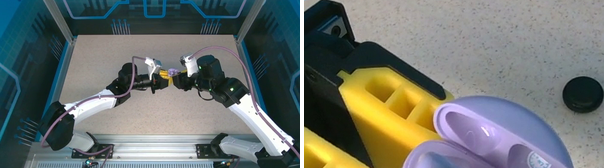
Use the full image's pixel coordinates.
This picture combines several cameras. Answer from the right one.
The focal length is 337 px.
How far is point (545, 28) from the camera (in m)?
0.498
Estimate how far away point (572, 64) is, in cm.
45.7
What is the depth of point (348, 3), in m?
0.638
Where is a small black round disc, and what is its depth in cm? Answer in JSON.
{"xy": [583, 94], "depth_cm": 41.3}
